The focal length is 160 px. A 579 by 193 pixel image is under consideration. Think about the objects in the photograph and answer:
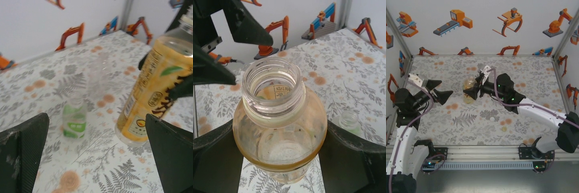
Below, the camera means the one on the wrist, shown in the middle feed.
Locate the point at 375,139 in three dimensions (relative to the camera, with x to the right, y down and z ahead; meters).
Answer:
(0.219, 0.111, 0.411)

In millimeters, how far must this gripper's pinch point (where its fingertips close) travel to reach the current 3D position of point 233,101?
427

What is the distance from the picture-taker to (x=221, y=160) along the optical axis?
0.266 ft

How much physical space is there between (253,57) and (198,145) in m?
0.70

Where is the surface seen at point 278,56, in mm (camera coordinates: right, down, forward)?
(-47, -170, 663)

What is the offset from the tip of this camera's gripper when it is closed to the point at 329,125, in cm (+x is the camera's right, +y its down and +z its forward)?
(3.5, 0.1, -4.0)

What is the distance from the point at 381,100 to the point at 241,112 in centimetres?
48.7

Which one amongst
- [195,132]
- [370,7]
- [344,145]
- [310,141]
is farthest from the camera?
[370,7]

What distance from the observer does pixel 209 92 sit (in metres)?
0.57

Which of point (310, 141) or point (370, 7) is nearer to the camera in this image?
point (310, 141)

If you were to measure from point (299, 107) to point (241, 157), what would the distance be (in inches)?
2.66

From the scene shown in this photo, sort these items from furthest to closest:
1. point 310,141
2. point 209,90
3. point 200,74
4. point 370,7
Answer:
point 370,7 > point 209,90 > point 200,74 > point 310,141

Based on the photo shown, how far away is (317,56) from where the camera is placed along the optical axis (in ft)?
2.08

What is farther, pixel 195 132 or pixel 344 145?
pixel 195 132

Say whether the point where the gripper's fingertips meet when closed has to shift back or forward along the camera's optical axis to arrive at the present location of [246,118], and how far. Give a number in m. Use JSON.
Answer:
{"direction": "back", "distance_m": 0.049}

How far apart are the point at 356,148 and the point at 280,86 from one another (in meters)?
0.06

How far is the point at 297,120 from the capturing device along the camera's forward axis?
0.10 meters

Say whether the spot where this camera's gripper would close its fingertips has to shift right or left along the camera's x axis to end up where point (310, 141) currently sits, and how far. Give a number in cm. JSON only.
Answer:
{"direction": "right", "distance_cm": 2.1}

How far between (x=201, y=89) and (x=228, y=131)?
1.907ft

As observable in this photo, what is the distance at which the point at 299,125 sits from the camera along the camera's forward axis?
0.322 feet

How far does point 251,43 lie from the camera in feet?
0.82

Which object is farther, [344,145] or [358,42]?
[358,42]

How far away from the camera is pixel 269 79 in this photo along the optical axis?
102mm

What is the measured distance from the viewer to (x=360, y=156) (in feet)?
0.20

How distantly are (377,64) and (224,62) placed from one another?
607 millimetres

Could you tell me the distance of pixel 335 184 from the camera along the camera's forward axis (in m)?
0.09

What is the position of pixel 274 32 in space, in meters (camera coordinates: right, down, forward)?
(-0.067, -0.276, 0.679)
